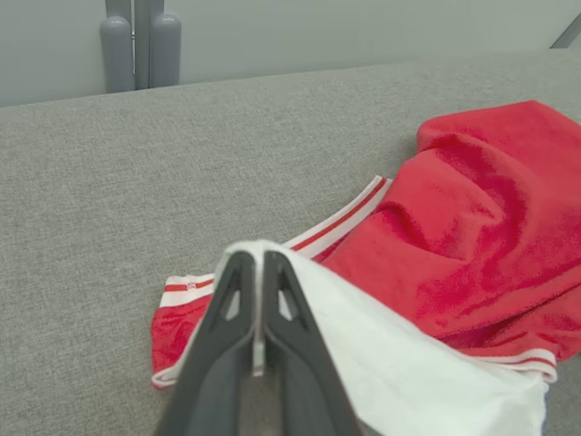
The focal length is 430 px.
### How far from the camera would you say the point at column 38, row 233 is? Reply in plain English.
The point at column 38, row 233 has a depth from the camera of 22.7 centimeters.

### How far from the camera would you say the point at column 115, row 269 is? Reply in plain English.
The point at column 115, row 269 has a depth from the camera of 22.7 centimeters.

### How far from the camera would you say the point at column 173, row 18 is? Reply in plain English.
The point at column 173, row 18 has a depth from the camera of 58.9 centimeters.

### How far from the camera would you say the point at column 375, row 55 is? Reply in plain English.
The point at column 375, row 55 has a depth from the camera of 82.5 centimeters.

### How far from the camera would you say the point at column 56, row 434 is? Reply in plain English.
The point at column 56, row 434 has a depth from the camera of 17.6 centimeters.

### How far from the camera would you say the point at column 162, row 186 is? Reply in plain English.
The point at column 162, row 186 has a depth from the camera of 27.0 centimeters.

